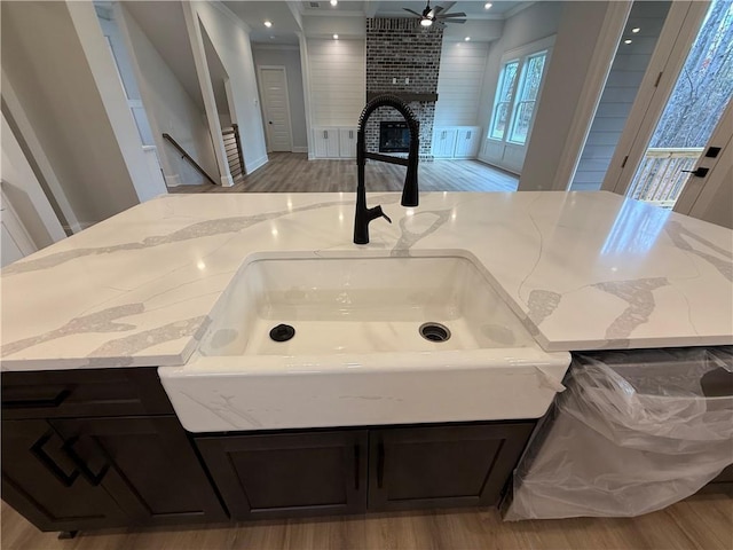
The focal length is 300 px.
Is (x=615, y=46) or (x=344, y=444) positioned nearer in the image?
(x=344, y=444)

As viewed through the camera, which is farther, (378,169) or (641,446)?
(378,169)

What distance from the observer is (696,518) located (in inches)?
43.1

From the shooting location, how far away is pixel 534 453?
833 millimetres

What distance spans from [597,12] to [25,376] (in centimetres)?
431

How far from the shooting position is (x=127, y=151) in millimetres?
2750

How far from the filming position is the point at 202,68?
4277 mm

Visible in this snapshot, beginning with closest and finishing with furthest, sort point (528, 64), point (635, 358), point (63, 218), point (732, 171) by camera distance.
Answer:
1. point (635, 358)
2. point (732, 171)
3. point (63, 218)
4. point (528, 64)

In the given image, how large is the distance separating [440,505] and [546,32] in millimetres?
7374

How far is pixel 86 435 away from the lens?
0.69m

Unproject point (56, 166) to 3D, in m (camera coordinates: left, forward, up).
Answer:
(2.88, 2.76, 1.01)

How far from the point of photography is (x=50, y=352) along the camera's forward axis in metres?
0.55

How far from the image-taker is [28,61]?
2352 millimetres

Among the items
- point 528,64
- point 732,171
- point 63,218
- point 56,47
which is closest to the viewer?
point 732,171

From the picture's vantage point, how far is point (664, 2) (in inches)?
95.2

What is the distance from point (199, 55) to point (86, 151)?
2526mm

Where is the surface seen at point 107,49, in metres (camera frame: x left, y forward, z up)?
(2.18, 2.50, 1.89)

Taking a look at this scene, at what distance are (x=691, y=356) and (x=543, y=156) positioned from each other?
3.54 meters

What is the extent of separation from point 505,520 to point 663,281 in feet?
3.09

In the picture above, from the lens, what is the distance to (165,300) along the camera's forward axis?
686 millimetres

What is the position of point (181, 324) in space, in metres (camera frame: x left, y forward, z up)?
(0.38, 0.61, -0.10)

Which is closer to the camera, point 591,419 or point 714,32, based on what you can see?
point 591,419

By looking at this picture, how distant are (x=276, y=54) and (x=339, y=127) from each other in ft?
8.58
